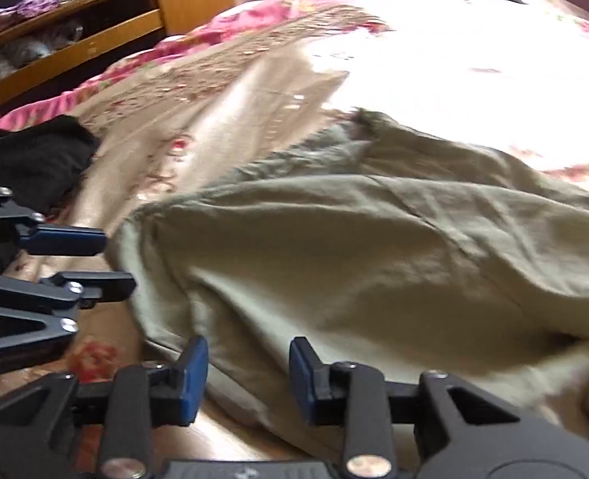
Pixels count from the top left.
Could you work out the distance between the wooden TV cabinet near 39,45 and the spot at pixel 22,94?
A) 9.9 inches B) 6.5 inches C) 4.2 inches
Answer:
B) 6.5 inches
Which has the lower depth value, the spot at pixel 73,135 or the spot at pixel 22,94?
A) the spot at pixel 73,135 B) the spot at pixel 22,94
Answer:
A) the spot at pixel 73,135
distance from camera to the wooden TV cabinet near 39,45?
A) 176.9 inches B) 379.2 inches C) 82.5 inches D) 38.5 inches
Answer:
D) 38.5 inches
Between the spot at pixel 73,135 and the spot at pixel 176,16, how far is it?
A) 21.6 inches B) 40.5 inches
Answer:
B) 40.5 inches
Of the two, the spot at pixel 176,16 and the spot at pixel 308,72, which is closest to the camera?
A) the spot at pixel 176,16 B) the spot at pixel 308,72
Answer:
B) the spot at pixel 308,72
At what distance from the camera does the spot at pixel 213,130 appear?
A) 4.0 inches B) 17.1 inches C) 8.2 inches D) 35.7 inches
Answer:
B) 17.1 inches
